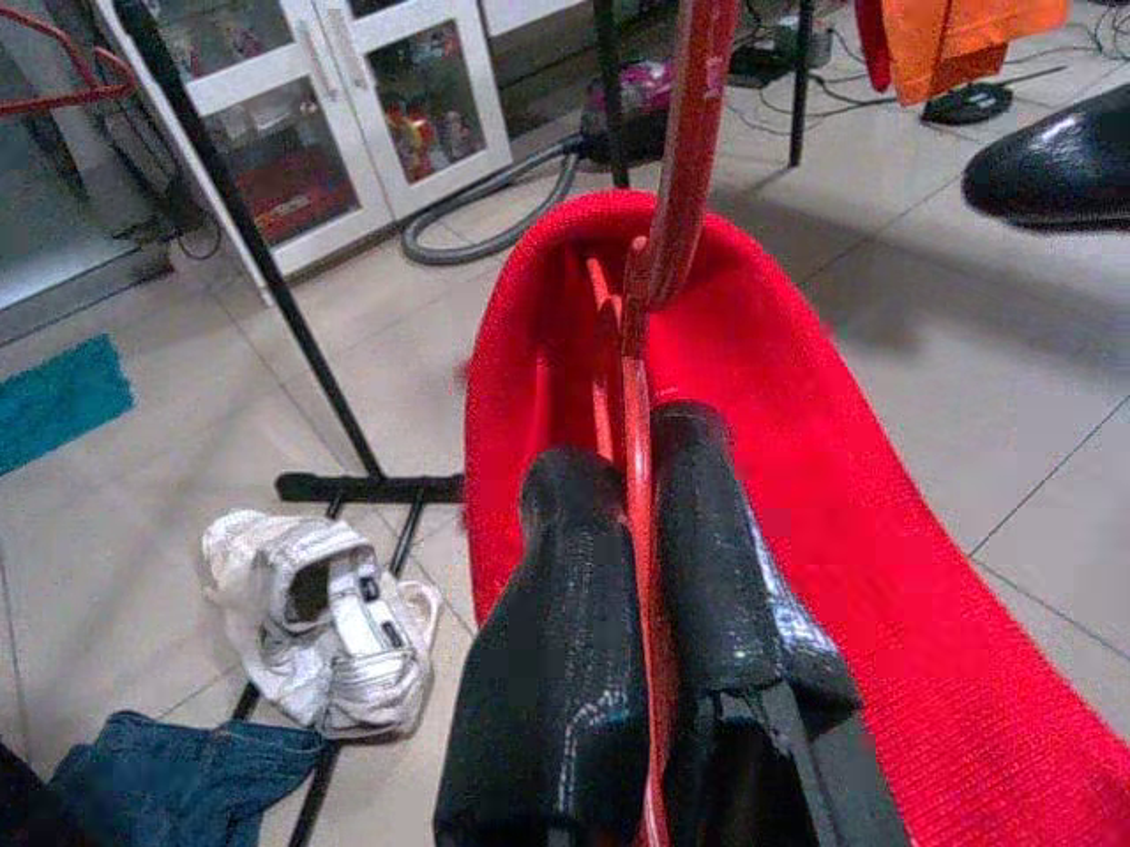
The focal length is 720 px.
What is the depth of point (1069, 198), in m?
0.15
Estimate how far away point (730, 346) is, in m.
0.16
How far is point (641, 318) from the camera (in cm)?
9.3
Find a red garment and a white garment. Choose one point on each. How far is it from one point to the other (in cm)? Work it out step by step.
Red garment: pixel (825, 475), depth ≈ 14.1 cm
White garment: pixel (331, 636), depth ≈ 91.9 cm
Offset in the image plane ≈ 43.9 cm
Depth offset = 91.9 - 14.1 = 77.8 cm
Total distance = √(offset in the image plane² + depth offset²) = √(43.9² + 77.8²) = 89.3 cm
